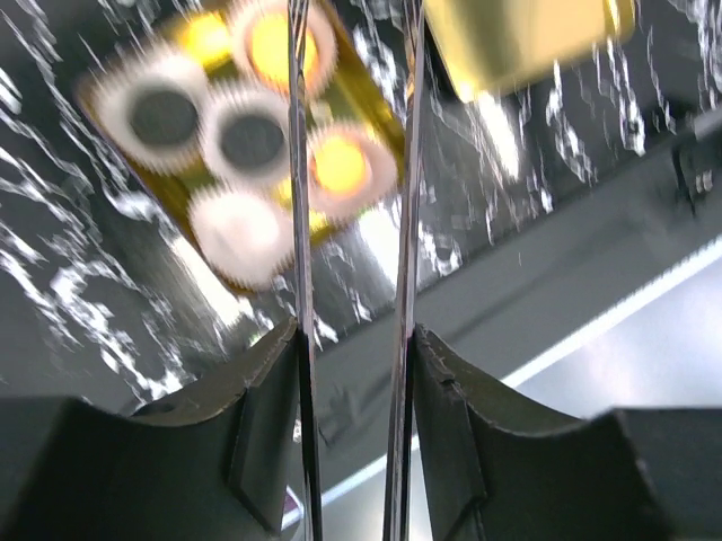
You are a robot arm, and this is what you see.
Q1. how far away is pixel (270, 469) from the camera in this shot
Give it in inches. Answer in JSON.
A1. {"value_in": 3.8}

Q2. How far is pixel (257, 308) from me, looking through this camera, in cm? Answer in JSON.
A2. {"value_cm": 36.7}

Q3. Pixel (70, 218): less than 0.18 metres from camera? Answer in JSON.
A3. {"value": false}

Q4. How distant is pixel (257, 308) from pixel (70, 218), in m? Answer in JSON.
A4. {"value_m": 0.156}

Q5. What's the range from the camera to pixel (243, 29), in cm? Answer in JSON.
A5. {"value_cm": 29.7}

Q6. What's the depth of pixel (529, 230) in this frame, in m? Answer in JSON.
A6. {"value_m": 0.399}

